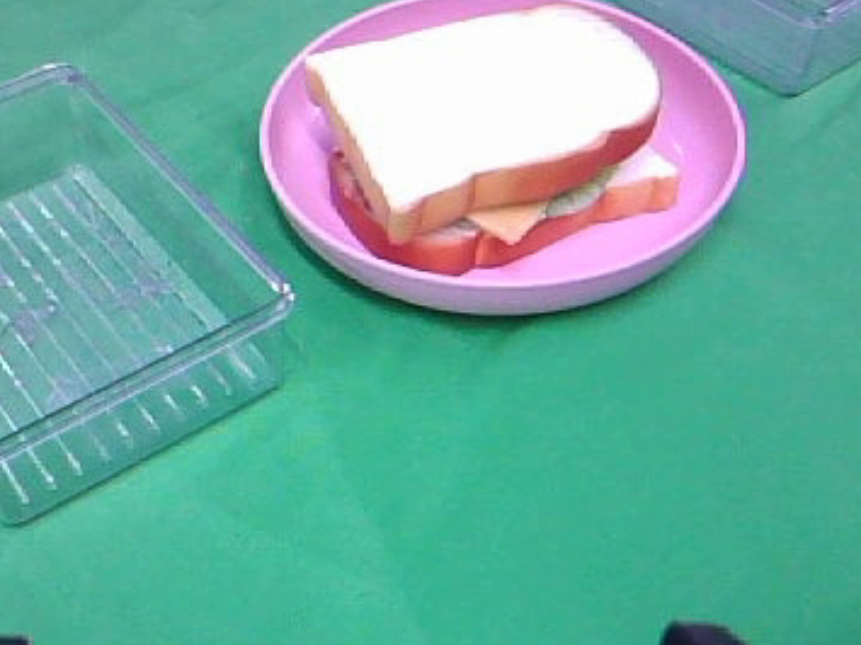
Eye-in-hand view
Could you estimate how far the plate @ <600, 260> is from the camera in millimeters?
502 millimetres

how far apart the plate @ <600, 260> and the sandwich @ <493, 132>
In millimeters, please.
70 millimetres

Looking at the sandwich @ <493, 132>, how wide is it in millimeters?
139 millimetres

